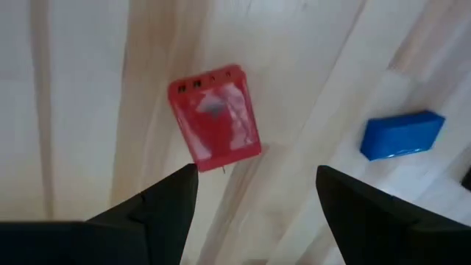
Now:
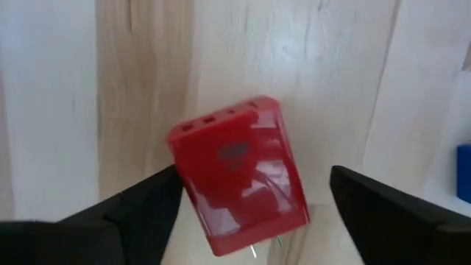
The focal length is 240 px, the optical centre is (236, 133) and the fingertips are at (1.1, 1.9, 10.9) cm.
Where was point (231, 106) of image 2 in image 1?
[216, 70]
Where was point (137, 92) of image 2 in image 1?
[157, 46]
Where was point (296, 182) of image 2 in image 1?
[254, 129]
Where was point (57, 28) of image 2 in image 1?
out of view
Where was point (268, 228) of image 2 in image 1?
[234, 156]
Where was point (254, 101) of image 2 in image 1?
[230, 71]
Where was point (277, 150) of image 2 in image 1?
[242, 110]
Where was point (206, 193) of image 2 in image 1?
[196, 133]
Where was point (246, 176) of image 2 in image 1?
[221, 126]
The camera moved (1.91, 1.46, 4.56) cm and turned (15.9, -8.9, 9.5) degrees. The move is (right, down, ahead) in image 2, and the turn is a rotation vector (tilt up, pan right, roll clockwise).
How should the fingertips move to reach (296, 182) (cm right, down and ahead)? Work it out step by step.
In image 1: (254, 129)
Lens distortion: small
Corrected for the turn = (254, 129) rotated by (-15.9, 8.9, -9.5) degrees = (298, 191)
Parallax in y = 191 - 182 = 9 px, too small to triangulate
Depth ≈ 9.7 cm
Right of the camera = (x - centre x) * depth / focal length = (296 - 236) * 9.7 / 240 = 2.4 cm
Down from the camera = (y - centre y) * depth / focal length = (182 - 133) * 9.7 / 240 = 2.0 cm
From the fingertips = (right, down, depth) - fingertips = (2.4, 2.0, 9.7) - (1.1, 1.9, 10.9) = (1.3, 0.1, -1.2) cm
Between the fingers? yes
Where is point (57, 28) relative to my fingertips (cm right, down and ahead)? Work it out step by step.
In image 1: out of view, so can't triangulate
Depth ≈ 9.6 cm
Right of the camera = (x - centre x) * depth / focal length = (57 - 236) * 9.6 / 240 = -7.2 cm
Down from the camera = (y - centre y) * depth / focal length = (28 - 133) * 9.6 / 240 = -4.2 cm
From the fingertips = (right, down, depth) - fingertips = (-7.2, -4.2, 9.6) - (1.1, 1.9, 10.9) = (-8.3, -6.1, -1.3) cm
Between the fingers? no
